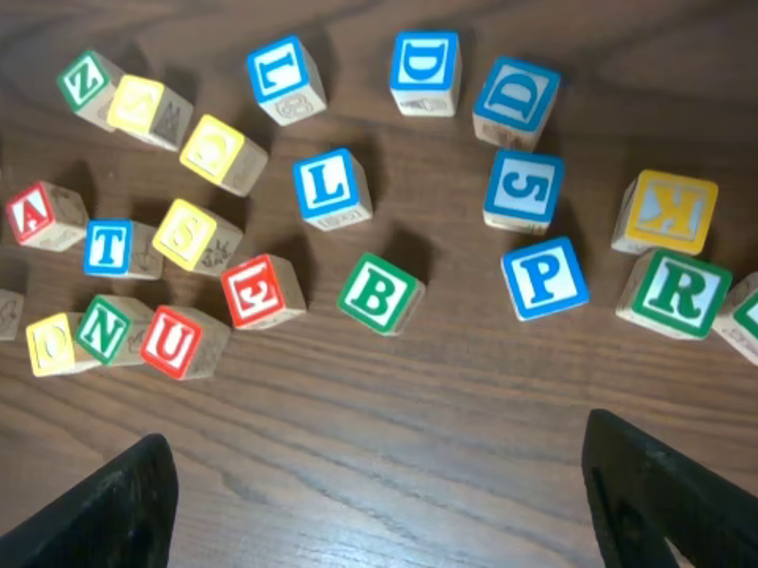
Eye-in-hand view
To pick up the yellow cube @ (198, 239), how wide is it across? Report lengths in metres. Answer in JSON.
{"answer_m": 0.039}
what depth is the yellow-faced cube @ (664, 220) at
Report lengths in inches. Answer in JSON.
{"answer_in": 8.3}
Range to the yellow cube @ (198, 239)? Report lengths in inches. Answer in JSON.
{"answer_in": 10.6}
